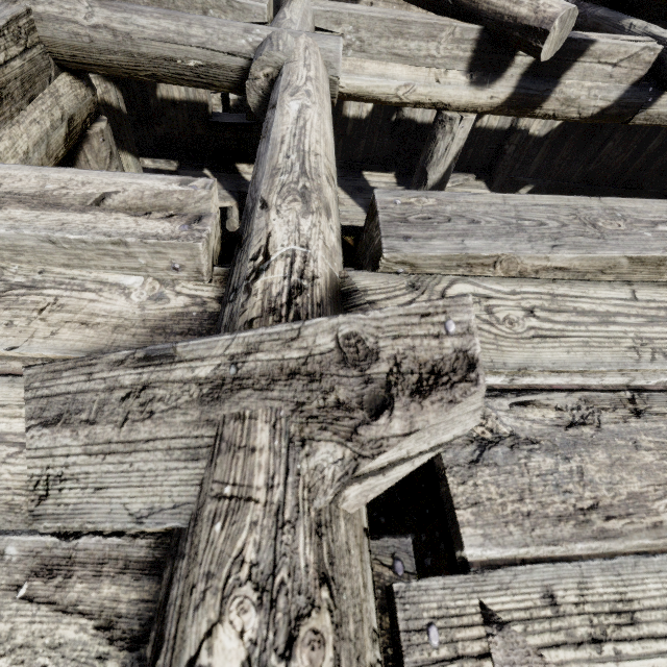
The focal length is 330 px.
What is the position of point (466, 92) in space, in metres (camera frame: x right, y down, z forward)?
(1.67, -3.03, 4.19)

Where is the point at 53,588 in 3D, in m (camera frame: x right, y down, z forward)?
(-0.54, 0.49, 0.64)

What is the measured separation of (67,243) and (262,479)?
0.99 m

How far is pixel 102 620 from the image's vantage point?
24.4 inches

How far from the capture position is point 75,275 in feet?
3.61

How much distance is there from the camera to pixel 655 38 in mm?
4258

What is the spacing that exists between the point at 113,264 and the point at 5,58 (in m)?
2.25

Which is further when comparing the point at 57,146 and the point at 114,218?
the point at 57,146

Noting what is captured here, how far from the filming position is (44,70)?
8.02 ft

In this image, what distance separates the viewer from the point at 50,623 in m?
0.61

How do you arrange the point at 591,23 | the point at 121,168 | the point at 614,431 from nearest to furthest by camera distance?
1. the point at 614,431
2. the point at 121,168
3. the point at 591,23

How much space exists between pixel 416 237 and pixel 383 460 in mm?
802

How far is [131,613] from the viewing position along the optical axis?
0.63 metres

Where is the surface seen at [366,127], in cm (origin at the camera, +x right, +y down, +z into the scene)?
(68, -428, 693)

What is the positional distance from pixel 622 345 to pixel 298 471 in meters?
1.11

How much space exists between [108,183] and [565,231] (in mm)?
1684

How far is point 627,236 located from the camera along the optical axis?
4.19ft

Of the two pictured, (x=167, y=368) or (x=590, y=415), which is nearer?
(x=167, y=368)

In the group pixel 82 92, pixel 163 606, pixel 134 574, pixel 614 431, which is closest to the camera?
pixel 163 606

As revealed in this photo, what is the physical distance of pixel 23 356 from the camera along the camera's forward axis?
0.96 m

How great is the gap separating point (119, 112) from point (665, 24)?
28.8ft

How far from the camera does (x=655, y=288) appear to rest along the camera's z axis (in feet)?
4.19

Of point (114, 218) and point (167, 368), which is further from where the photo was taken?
point (114, 218)
